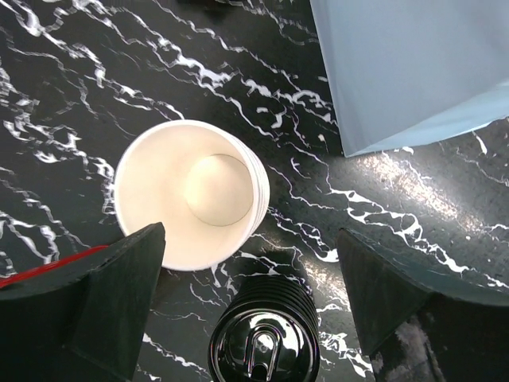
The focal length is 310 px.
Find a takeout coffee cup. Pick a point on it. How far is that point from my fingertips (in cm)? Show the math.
Where the fingertips would meet: at (251, 234), depth: about 14.9 cm
Takeout coffee cup: at (188, 177), depth: about 26.3 cm
Forward = object depth - fingertip depth = 26.3 - 14.9 = 11.4 cm
Right of the fingertips: about -5.5 cm
Down from the fingertips: about -3.4 cm
Total distance = sqrt(forward^2 + right^2 + down^2) = sqrt(11.4^2 + (-5.5)^2 + (-3.4)^2) = 13.1 cm
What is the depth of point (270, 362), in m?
0.258
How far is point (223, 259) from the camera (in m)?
0.178
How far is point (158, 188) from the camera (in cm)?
22.2
